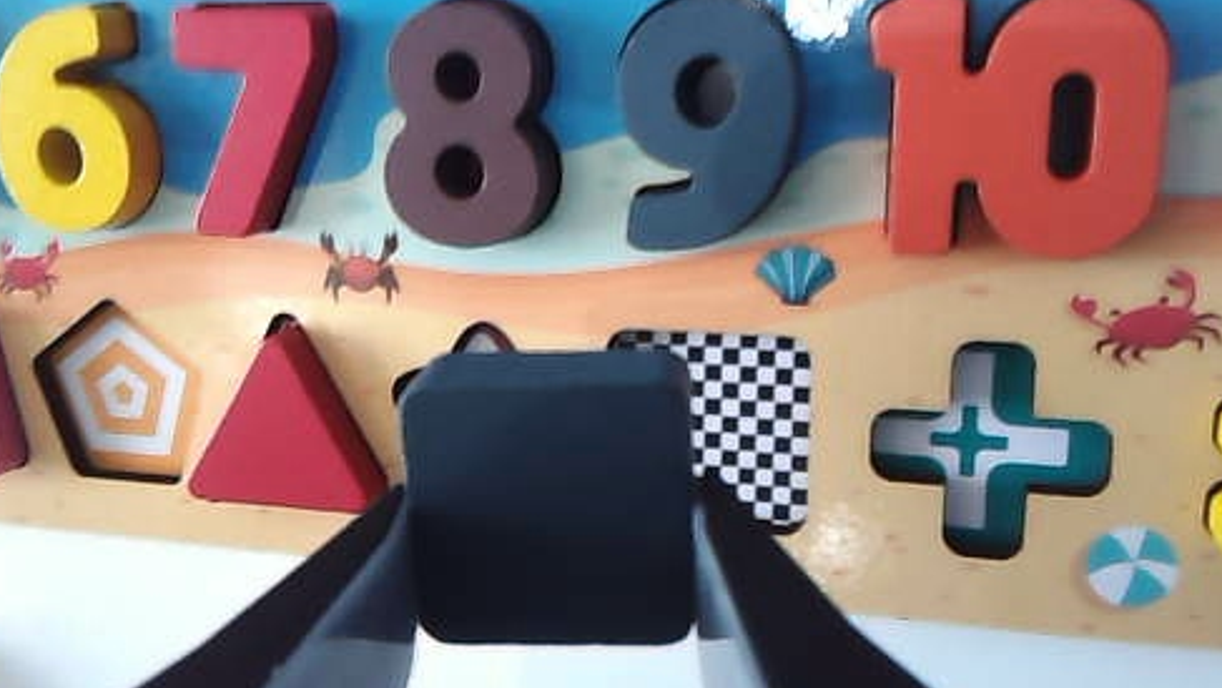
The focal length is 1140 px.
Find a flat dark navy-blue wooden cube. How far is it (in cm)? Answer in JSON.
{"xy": [550, 493], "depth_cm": 11.0}
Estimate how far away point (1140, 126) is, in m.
0.163
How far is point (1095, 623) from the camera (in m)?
0.192
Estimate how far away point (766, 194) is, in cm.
18.1
